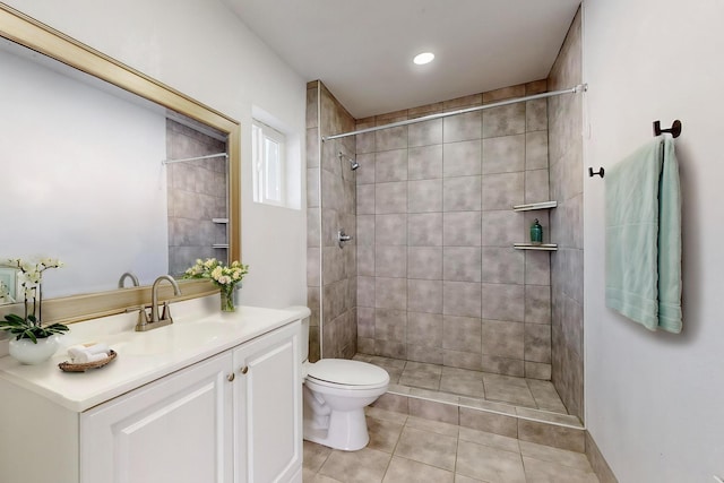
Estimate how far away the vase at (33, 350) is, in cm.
80.4
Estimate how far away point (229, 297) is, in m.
1.488
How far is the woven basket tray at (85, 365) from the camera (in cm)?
78.6
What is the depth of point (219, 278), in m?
1.483
